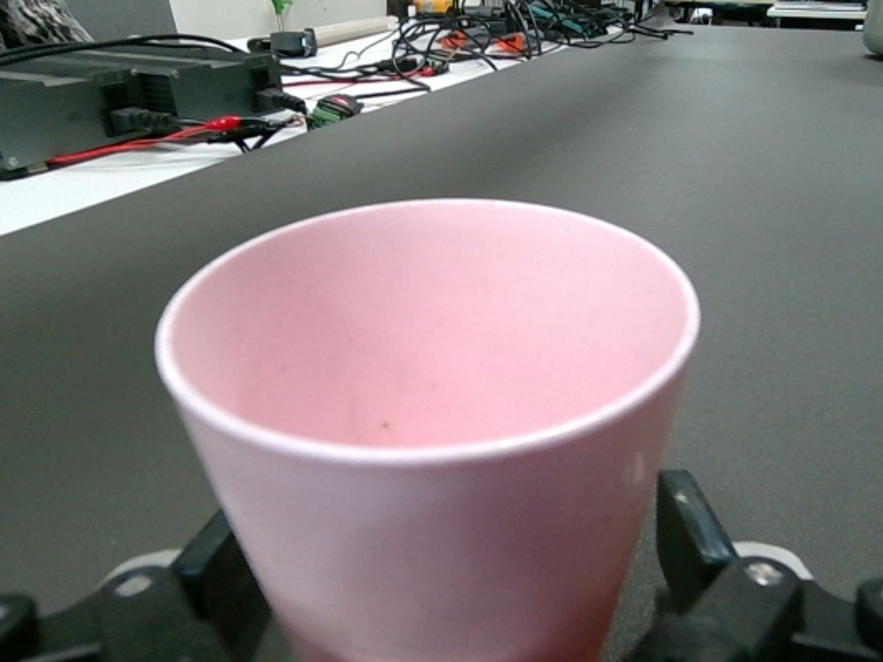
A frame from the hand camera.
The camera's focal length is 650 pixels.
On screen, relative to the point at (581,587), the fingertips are higher.
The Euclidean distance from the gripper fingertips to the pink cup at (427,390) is 0.043 m.
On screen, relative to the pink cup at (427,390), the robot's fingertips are lower.
